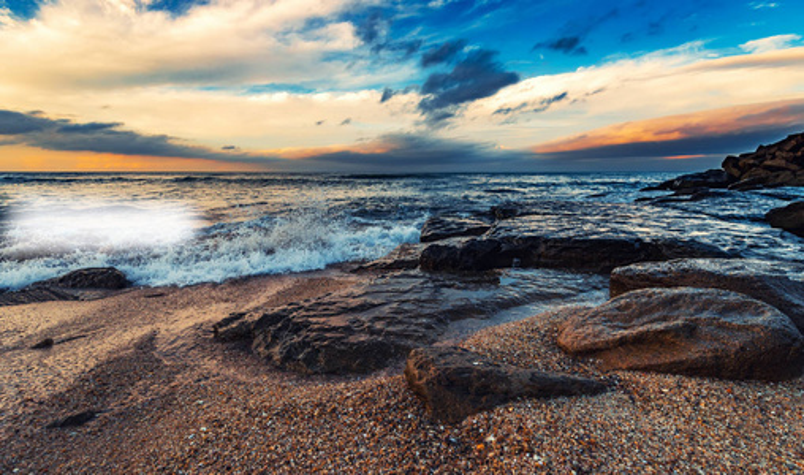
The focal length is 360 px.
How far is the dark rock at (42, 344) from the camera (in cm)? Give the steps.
Opposite edges: (30, 347), (54, 341)
Actual span ≈ 25.8 cm
Span in pixels = √((54 − 30)² + (347 − 341)²) = 25 px
Distance from the camera = focal length × actual span ÷ span in pixels = 360 × 25.8 ÷ 25 = 371.5 cm
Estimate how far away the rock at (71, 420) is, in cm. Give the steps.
Opposite edges: (46, 427), (101, 411)
Actual span ≈ 39.3 cm
Span in pixels = √((101 − 46)² + (427 − 411)²) = 57 px
Distance from the camera = focal length × actual span ÷ span in pixels = 360 × 39.3 ÷ 57 = 248.2 cm
